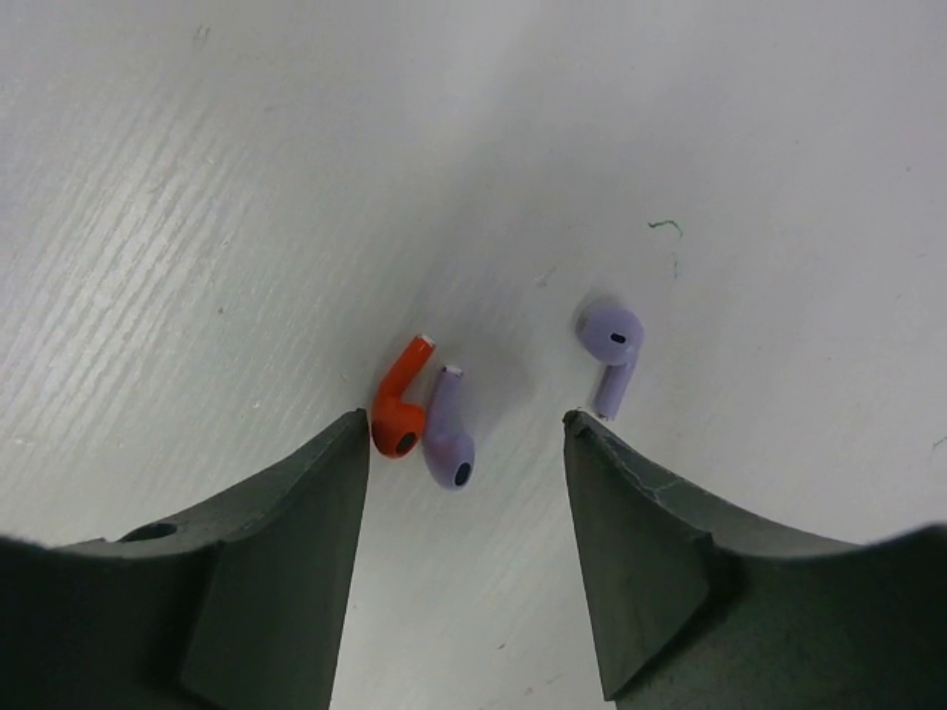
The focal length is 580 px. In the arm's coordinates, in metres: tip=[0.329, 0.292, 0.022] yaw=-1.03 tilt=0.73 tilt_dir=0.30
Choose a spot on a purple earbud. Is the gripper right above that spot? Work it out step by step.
Purple earbud: pixel (449, 444)
Going straight down, the gripper lands at: (459, 411)
Gap right in the image ≈ -0.004 m
Gap up in the image ≈ -0.008 m
Image right, in the arm's axes = (cos(yaw), sin(yaw)) = (cos(-1.03), sin(-1.03)) = (0.515, -0.857)
Image up, in the arm's axes = (-sin(yaw), cos(yaw)) = (0.857, 0.515)
Move = gap right * image right + gap up * image up = -0.004 * (0.515, -0.857) + (-0.008) * (0.857, 0.515) = (-0.009, -0.001) m
New position = tip + move = (0.329, 0.292) + (-0.009, -0.001) = (0.320, 0.291) m
Length of the move = sqrt((-0.009)^2 + (-0.001)^2) = 0.009 m
Lined up (within 0.02 m)? 0.009 < 0.02, so yes
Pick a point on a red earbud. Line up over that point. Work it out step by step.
Red earbud: pixel (395, 420)
Going straight down, the gripper lands at: (459, 411)
Gap right in the image ≈ -0.017 m
Gap up in the image ≈ 0.000 m
Image right, in the arm's axes = (cos(yaw), sin(yaw)) = (cos(-1.03), sin(-1.03)) = (0.515, -0.857)
Image up, in the arm's axes = (-sin(yaw), cos(yaw)) = (0.857, 0.515)
Move = gap right * image right + gap up * image up = -0.017 * (0.515, -0.857) + 0.000 * (0.857, 0.515) = (-0.009, 0.015) m
New position = tip + move = (0.329, 0.292) + (-0.009, 0.015) = (0.320, 0.307) m
Length of the move = sqrt((-0.009)^2 + 0.015^2) = 0.017 m
Lined up before the move (within 0.02 m)? 0.017 < 0.02, so yes
